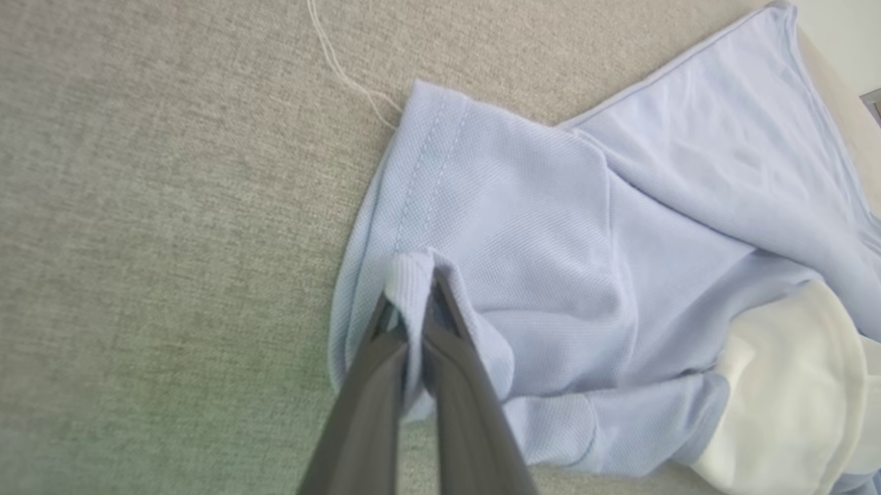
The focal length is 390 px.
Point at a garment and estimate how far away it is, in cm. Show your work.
Pixel: (617, 225)
Opposite edges: (576, 117), (654, 467)
Span in pixels = sqrt((654 - 576)^2 + (467 - 117)^2) = 359 px
Actual span ≈ 15.4 cm
Depth = focal length * actual span / span in pixels = 390 * 15.4 / 359 = 16.7 cm
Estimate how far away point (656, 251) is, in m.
0.183
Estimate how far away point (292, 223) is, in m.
0.113
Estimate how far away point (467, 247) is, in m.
0.134
